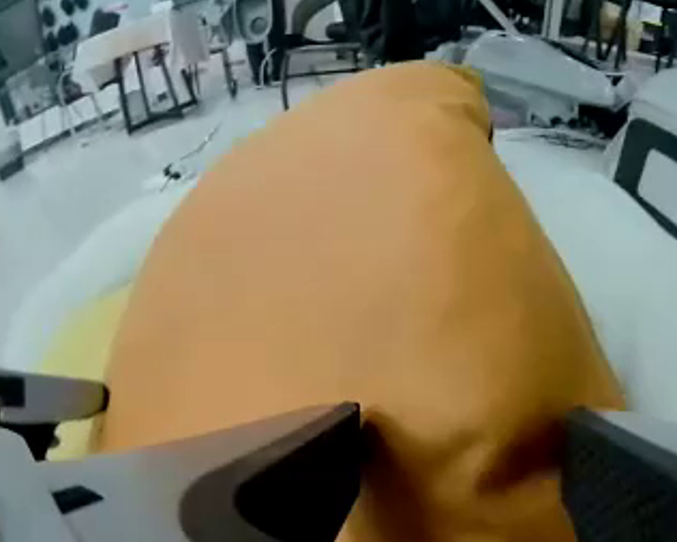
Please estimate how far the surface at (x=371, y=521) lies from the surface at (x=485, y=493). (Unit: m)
approximately 0.041 m
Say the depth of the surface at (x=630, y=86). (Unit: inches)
approximately 21.7 in
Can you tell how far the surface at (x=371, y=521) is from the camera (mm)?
approximately 94 mm
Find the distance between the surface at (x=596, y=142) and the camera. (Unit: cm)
approximately 54.0 cm
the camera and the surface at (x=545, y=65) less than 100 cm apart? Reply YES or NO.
YES
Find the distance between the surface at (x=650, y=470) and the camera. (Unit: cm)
approximately 3.6 cm
